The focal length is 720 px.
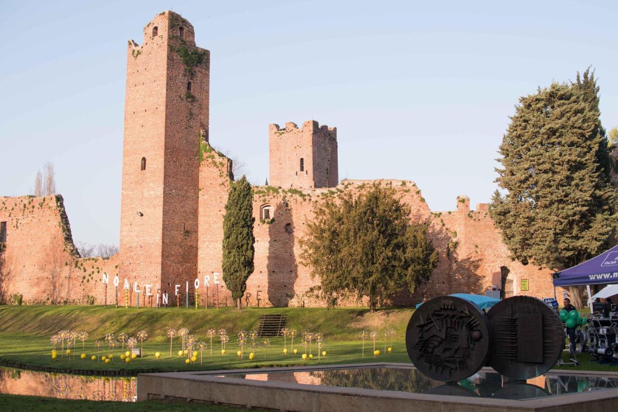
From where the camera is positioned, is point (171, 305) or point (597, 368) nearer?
point (597, 368)

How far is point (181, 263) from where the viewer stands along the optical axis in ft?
127

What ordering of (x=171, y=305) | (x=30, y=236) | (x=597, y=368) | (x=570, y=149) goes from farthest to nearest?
1. (x=30, y=236)
2. (x=171, y=305)
3. (x=570, y=149)
4. (x=597, y=368)

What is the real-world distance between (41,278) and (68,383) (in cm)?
2923

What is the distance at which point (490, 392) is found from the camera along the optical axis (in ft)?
36.3

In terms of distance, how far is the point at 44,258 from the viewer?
45250 millimetres

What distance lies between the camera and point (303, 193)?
3934 centimetres

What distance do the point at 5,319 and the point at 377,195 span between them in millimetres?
22209

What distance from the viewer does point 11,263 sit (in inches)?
1865

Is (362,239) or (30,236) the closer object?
(362,239)

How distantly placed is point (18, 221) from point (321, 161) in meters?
22.4

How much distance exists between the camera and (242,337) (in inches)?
894

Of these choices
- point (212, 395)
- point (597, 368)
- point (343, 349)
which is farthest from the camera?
point (343, 349)

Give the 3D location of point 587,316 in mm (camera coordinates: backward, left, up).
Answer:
(-17469, -6755, -2679)

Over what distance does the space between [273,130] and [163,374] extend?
44326mm

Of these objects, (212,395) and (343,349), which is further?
(343,349)

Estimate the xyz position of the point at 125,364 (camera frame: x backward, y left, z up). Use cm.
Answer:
(-2089, 532, -460)

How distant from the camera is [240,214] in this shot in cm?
3638

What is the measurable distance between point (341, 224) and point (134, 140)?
13133 mm

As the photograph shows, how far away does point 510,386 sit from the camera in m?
11.9

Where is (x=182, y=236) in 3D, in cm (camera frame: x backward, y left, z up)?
(-3900, 683, -165)

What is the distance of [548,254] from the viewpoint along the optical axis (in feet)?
101

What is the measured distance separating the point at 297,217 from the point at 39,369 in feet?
65.5
